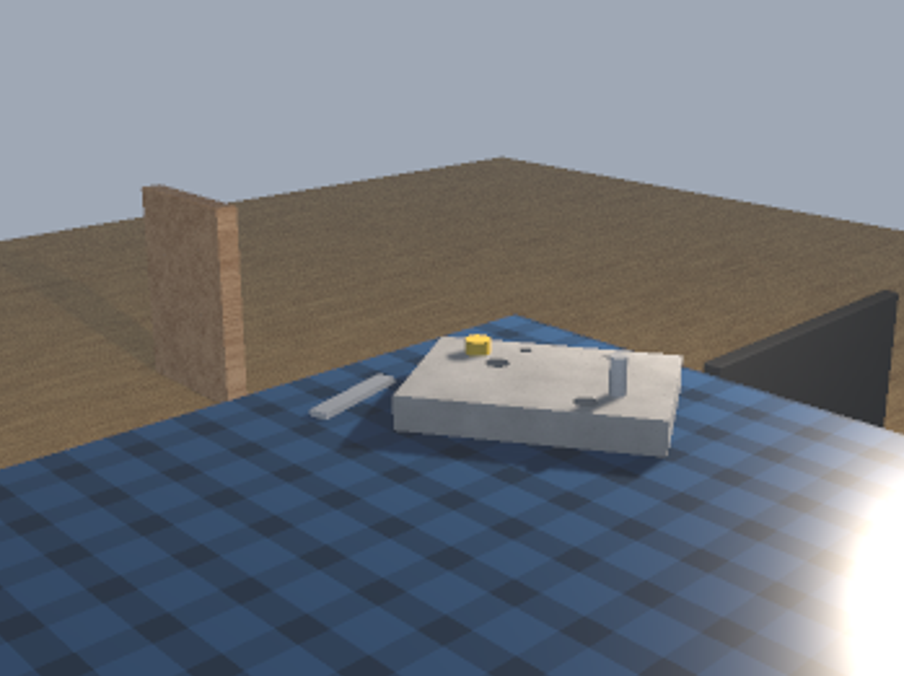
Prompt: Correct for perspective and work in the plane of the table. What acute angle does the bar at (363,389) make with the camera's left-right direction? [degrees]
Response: 58

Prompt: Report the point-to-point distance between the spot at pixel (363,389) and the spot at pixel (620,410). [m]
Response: 0.234

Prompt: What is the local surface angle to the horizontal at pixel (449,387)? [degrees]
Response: 1

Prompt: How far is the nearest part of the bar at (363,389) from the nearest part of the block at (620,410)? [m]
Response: 0.030

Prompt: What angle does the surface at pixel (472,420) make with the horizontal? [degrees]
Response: 90

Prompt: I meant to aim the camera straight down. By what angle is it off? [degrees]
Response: 71

